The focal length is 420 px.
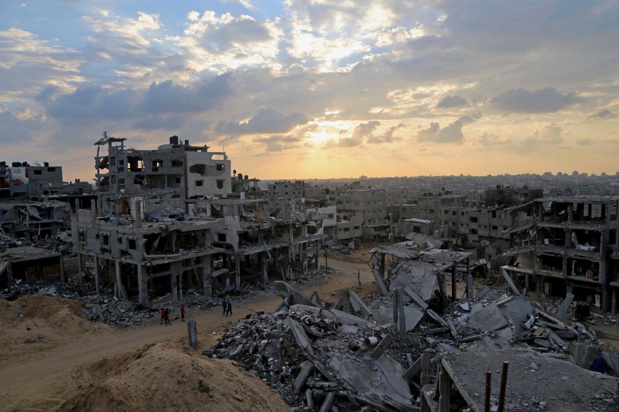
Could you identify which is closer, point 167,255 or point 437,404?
point 437,404

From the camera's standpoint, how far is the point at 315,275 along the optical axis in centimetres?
3855

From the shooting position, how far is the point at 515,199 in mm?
53990

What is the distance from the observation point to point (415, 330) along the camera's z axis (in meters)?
19.3

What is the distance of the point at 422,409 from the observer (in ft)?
36.9

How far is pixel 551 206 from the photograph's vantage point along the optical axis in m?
31.9

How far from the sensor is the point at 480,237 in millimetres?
47460

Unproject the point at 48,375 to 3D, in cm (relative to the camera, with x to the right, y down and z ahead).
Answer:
(-1078, 704, 1740)

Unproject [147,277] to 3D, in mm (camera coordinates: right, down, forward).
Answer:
(-10268, 4511, 26567)

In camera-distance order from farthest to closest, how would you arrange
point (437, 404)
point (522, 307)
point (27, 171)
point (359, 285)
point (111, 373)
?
point (27, 171) > point (359, 285) > point (522, 307) > point (111, 373) > point (437, 404)

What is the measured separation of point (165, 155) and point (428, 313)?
127ft

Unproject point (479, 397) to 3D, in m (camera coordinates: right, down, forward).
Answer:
(3.48, 3.93, 8.64)

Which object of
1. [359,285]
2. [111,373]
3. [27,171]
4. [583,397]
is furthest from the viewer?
[27,171]

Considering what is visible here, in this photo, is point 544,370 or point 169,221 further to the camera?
point 169,221

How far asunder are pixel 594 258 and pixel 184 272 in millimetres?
28659

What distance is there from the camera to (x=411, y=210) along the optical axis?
59479 millimetres

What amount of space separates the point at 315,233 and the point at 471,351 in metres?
33.7

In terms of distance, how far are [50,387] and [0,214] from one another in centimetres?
3874

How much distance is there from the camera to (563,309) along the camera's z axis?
23.3 m

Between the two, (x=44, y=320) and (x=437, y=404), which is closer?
(x=437, y=404)

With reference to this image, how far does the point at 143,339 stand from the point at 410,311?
44.6ft

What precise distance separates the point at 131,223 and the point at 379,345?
1977 centimetres

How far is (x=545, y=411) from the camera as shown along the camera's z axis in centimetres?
813
